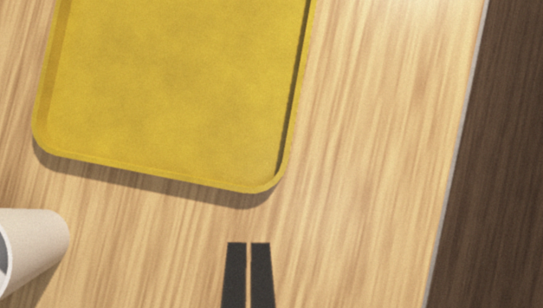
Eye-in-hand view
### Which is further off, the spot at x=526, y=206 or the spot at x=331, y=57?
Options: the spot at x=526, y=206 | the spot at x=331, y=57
the spot at x=526, y=206

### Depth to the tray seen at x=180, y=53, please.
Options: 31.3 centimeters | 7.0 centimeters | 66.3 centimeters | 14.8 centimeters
31.3 centimeters

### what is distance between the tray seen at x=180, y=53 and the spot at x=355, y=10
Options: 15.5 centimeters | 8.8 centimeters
15.5 centimeters

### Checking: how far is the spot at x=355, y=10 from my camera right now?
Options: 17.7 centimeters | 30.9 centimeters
30.9 centimeters

